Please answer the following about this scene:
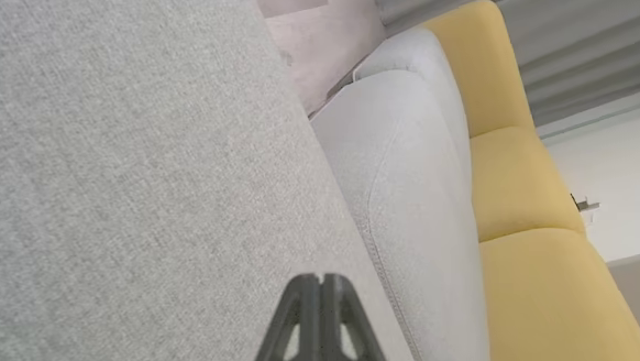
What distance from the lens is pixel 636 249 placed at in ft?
6.140

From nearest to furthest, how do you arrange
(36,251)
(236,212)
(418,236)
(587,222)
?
(36,251), (236,212), (418,236), (587,222)

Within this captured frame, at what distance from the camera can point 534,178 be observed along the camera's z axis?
1988mm

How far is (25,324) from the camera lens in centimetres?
13.5

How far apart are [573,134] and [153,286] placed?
11.347ft

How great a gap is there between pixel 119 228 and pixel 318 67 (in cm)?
176.1

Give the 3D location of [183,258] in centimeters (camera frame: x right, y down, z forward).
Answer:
(-5.1, 2.9, 19.8)

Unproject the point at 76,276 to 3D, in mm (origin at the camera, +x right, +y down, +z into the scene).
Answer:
(-71, 28, 153)

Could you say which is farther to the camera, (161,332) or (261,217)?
(261,217)

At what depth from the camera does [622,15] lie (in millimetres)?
3350

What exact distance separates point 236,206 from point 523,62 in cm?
363.2

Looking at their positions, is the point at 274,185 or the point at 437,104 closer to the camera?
the point at 274,185

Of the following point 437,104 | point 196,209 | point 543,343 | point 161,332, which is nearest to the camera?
point 161,332

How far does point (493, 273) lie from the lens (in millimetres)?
1514

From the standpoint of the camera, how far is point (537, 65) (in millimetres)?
3541

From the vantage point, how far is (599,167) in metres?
2.638

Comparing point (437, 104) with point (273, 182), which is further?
point (437, 104)

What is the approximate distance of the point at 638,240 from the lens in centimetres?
191.7

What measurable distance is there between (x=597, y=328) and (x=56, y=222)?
4.021 ft

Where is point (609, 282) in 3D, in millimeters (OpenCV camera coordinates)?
(748, 262, 1362)

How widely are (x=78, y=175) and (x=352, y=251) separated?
0.818ft

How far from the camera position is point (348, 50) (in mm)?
2411

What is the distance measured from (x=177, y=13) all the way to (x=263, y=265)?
0.129 metres
